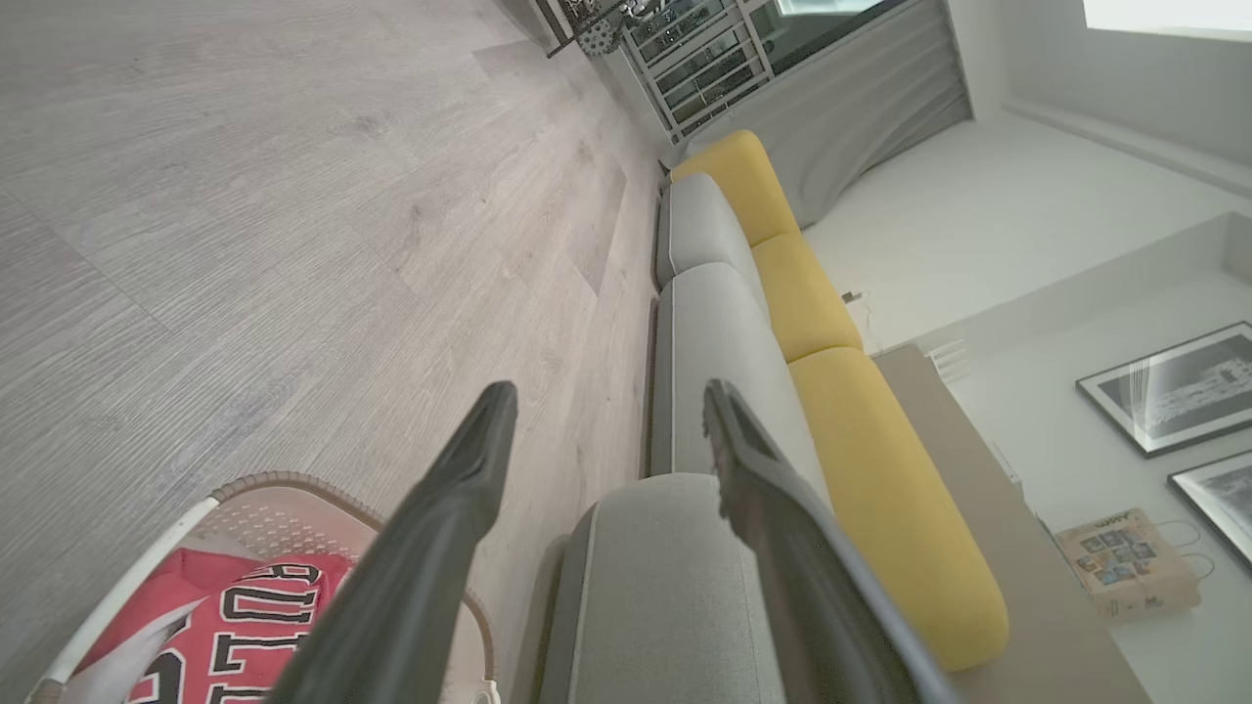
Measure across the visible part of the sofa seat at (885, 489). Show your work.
Physical size ≈ 112.1 cm
Edges: (811, 355), (980, 663)
Apparent size = √((980 - 811)² + (663 - 355)²) = 351 px
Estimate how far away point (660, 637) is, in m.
0.541
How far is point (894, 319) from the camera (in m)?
2.328
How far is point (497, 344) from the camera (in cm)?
90.5
